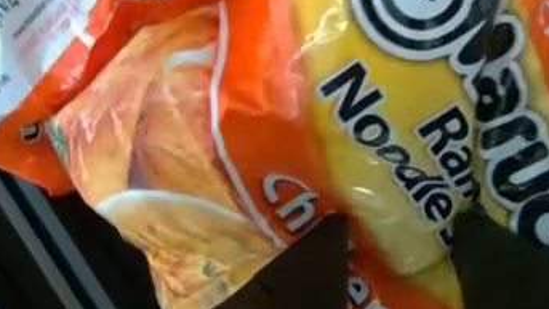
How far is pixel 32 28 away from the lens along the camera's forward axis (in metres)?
0.120

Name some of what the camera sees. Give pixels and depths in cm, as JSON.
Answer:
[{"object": "orange-and-yellow chicken noodle packet", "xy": [480, 128], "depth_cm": 8.5}]

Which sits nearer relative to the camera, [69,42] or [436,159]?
[436,159]

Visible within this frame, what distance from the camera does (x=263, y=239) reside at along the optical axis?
0.103 metres

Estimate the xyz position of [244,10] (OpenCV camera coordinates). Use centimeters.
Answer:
(-0.5, -2.7, 9.8)

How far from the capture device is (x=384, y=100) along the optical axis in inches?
3.39

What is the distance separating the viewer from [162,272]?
11.7cm

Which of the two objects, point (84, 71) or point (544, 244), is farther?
point (84, 71)

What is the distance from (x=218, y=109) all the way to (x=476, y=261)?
0.174ft

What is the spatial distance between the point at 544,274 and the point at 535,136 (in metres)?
0.023

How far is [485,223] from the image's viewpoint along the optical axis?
0.296 ft

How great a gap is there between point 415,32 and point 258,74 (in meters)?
0.028

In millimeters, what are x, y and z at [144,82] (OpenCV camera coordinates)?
(-25, -14, 106)

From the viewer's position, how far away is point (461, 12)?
7.9 centimetres

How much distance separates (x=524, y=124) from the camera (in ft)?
0.265

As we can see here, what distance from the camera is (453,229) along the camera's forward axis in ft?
0.310

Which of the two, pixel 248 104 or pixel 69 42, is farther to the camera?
pixel 69 42
